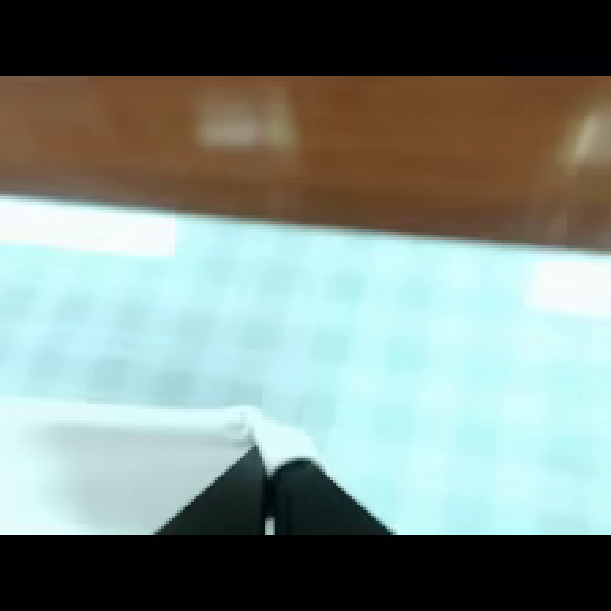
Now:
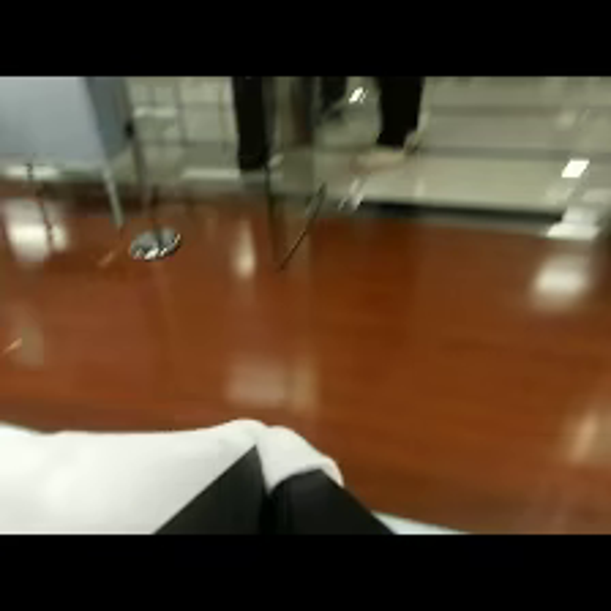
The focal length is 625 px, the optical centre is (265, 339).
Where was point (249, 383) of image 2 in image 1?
[215, 119]
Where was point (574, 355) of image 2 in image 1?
out of view
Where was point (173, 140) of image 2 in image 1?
out of view
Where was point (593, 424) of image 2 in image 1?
out of view
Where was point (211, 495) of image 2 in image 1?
on the gripper
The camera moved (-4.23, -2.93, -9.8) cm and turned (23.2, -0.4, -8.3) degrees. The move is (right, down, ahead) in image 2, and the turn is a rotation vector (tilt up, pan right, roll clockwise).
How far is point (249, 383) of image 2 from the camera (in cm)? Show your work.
Match in image 1: (215, 119)
Lens distortion: small
Corrected for the turn = (215, 119) rotated by (-23.2, 0.4, 8.3) degrees = (235, 376)
Parallax in x = 235 - 249 = -14 px
Pixels from centre = 235 - 265 = -30 px
Depth = (focal length * move right - pixels from centre * move ahead) / parallax = (625 * (-4.23) - (-30) * (-9.8)) / (-14) = (-2643.75 - 294) / (-14) = -2937.75 / (-14) = 209.8 cm
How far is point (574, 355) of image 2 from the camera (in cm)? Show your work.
Match in image 1: out of view, so can't triangulate
Estimated depth ≈ 200.9 cm
